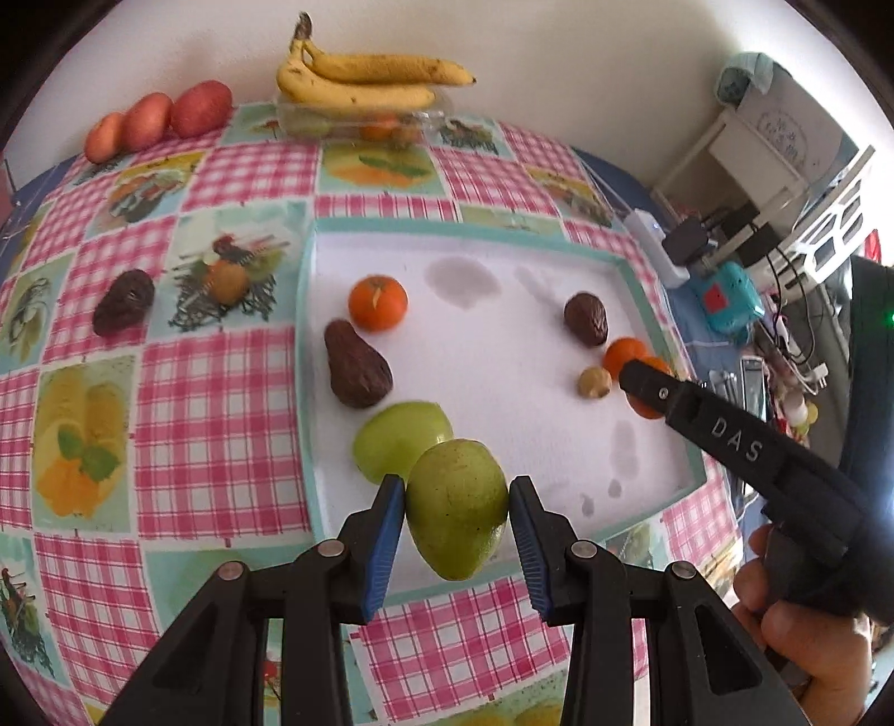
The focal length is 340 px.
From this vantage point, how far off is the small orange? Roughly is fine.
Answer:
About 0.19 meters.
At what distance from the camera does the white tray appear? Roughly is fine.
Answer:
About 0.26 meters.
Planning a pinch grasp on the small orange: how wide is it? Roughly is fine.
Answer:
About 0.04 meters.
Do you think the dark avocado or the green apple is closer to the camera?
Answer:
The green apple.
